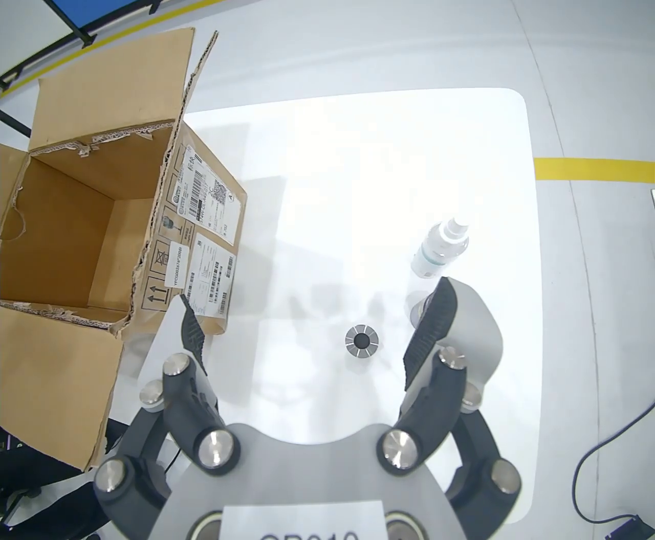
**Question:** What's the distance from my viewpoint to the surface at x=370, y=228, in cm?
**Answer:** Roughly 36.0 cm.

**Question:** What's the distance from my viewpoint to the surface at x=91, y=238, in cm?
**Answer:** Roughly 44.7 cm.

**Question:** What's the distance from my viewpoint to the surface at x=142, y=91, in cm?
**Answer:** Roughly 27.6 cm.

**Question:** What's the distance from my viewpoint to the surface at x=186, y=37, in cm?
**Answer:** Roughly 27.3 cm.

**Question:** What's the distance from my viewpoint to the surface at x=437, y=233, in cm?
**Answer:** Roughly 23.5 cm.

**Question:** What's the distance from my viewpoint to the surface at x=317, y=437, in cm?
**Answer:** Roughly 31.4 cm.

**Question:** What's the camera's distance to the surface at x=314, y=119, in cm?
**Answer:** Roughly 42.4 cm.

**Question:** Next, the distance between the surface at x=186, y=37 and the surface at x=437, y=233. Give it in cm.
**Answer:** Roughly 36.6 cm.

